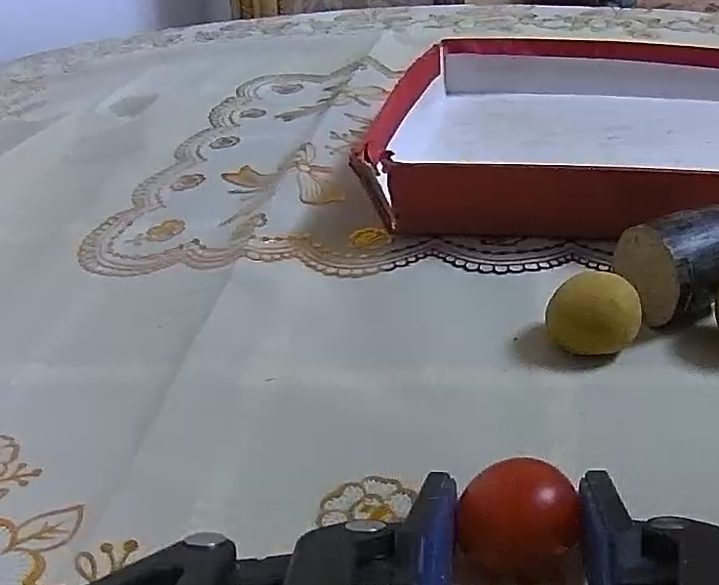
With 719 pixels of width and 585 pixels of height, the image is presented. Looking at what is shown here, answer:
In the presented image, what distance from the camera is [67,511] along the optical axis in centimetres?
17.8

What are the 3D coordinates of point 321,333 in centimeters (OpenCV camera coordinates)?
(-1.3, 1.3, 23.9)

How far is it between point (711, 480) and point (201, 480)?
131 mm

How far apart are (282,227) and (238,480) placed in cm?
13.8

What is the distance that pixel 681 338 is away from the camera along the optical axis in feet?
0.704

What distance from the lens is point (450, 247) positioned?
278 millimetres

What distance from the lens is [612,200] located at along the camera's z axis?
254mm

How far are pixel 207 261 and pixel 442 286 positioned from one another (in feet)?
0.321

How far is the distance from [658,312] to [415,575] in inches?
5.96

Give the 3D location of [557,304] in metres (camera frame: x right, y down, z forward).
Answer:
(0.058, 0.003, 0.212)

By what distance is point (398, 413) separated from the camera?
0.201 meters

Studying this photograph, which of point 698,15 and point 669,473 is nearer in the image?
point 669,473

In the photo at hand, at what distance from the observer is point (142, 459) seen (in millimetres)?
193

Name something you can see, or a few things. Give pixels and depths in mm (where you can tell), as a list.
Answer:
- red tomato (519,514): 131 mm
- empty red tray (680,209)
- desk (36,272): 302 mm

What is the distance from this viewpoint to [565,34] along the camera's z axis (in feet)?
1.895

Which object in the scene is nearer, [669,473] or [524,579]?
[524,579]

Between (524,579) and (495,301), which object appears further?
(495,301)

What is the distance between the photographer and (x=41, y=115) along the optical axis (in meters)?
0.526
